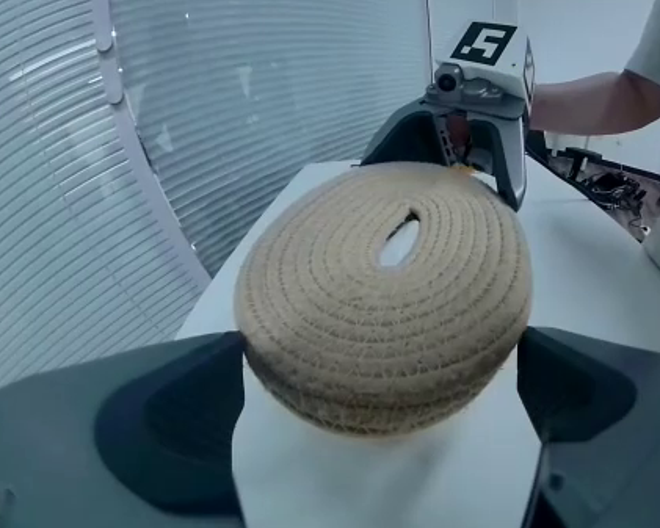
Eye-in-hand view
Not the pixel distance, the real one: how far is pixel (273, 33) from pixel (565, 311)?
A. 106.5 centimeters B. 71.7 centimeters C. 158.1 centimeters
B. 71.7 centimeters
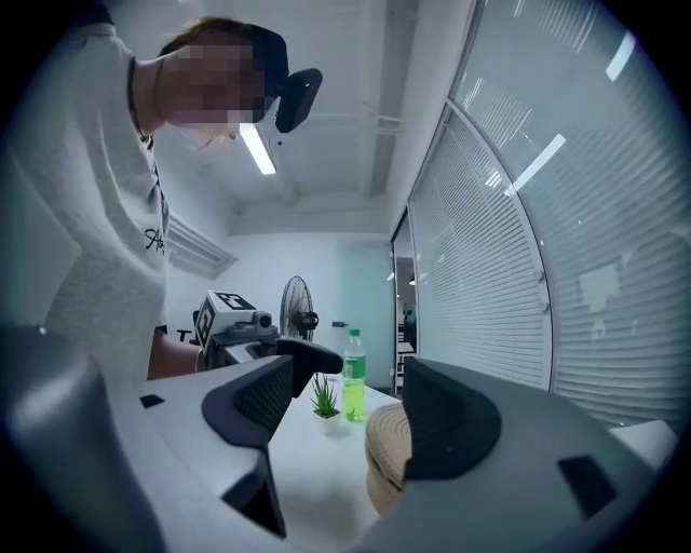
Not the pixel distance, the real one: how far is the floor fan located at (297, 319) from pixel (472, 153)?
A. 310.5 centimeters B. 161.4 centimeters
B. 161.4 centimeters
